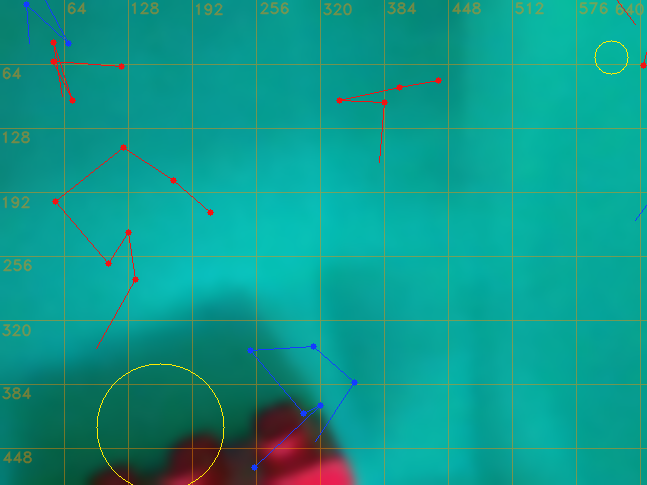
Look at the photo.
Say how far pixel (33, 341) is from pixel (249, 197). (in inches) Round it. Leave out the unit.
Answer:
2
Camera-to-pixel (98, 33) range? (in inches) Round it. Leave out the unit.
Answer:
6
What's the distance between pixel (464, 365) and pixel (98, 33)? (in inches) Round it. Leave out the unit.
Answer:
3
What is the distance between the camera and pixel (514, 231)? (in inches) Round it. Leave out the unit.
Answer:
6
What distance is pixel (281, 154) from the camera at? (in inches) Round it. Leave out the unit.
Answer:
6
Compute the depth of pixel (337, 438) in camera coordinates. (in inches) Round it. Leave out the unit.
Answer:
6
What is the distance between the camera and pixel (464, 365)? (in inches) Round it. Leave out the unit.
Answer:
6
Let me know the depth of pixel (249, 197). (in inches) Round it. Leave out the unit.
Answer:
6
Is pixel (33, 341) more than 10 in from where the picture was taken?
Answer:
Nope
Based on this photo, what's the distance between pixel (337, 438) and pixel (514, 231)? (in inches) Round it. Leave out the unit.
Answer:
2
